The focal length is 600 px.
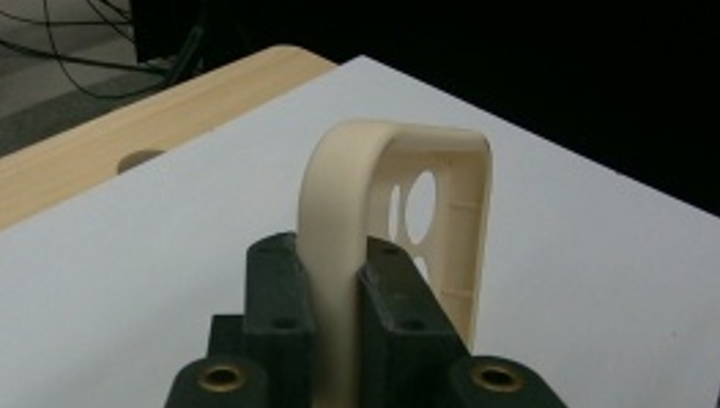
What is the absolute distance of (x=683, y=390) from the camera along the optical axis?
34.3cm

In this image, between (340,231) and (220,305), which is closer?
(340,231)

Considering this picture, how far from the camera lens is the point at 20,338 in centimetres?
28.8

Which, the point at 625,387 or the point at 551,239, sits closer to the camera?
the point at 625,387

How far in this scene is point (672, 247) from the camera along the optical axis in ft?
1.43

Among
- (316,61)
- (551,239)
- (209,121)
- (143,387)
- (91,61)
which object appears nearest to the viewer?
(143,387)

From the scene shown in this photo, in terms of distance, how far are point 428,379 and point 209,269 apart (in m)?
0.29

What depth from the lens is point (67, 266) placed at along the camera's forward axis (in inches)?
13.01

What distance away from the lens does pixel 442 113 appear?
0.53 m

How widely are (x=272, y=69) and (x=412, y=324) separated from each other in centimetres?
54.1

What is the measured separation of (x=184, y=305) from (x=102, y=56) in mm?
1735

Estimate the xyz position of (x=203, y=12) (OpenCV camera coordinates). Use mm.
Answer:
(-376, -458, 1414)

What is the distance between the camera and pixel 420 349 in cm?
7.8

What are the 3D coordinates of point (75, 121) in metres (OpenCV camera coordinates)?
(-0.783, -0.229, 1.558)

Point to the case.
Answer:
[398, 209]

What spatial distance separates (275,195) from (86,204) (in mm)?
127

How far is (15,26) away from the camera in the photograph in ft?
6.20

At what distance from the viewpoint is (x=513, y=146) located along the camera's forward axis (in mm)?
505
